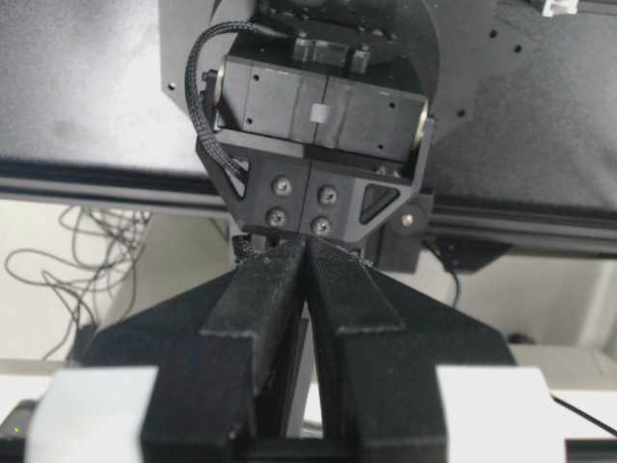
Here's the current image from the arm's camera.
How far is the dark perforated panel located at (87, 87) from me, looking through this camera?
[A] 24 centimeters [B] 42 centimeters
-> B
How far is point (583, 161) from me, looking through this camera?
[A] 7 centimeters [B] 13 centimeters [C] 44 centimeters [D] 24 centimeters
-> C
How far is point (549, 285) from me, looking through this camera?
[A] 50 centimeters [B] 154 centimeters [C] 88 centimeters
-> A
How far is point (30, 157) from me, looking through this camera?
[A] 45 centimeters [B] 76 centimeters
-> A
